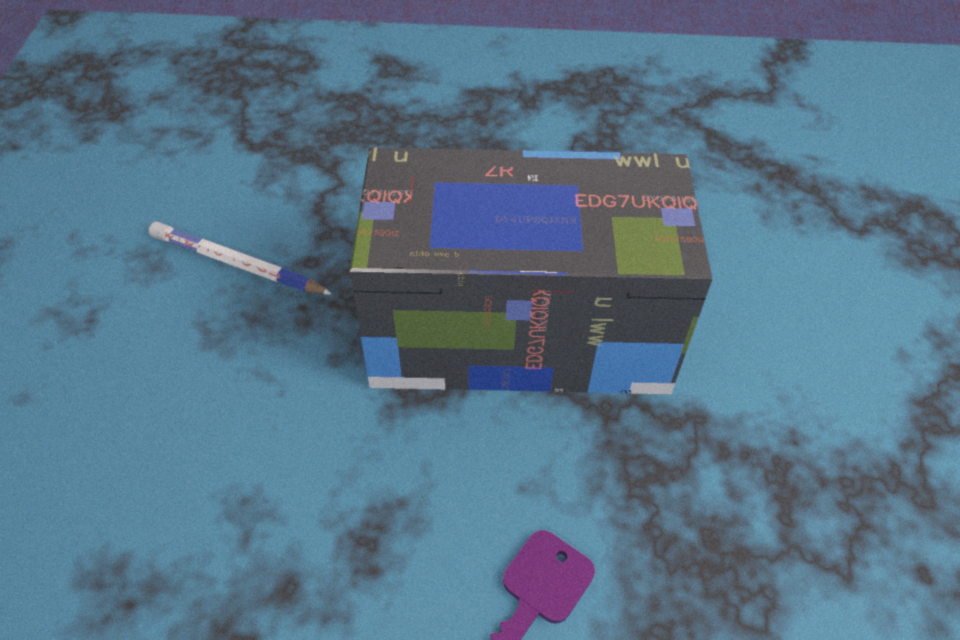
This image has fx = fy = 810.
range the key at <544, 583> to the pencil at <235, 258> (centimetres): 19.2
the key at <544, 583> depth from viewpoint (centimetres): 27.2
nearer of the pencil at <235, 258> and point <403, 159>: point <403, 159>
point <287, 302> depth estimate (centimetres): 35.0
